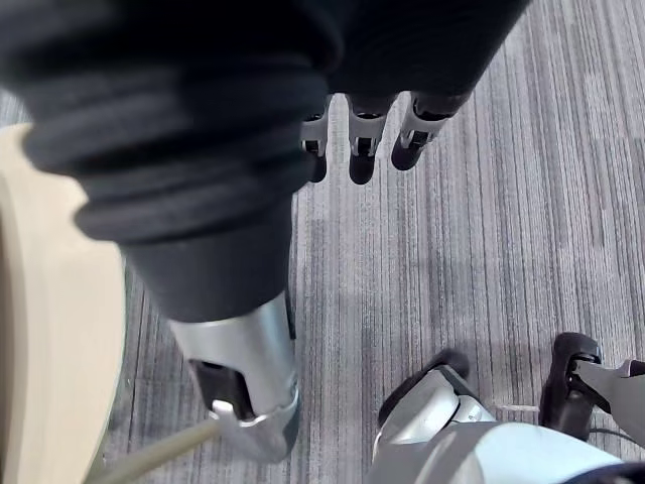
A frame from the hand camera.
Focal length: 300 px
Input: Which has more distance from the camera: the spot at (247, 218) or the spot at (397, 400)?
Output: The spot at (397, 400).
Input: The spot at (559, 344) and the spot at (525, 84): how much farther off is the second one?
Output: 7.8cm.
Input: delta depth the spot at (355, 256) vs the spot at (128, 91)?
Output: 56.4cm.
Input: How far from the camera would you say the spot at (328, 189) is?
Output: 63.3cm.
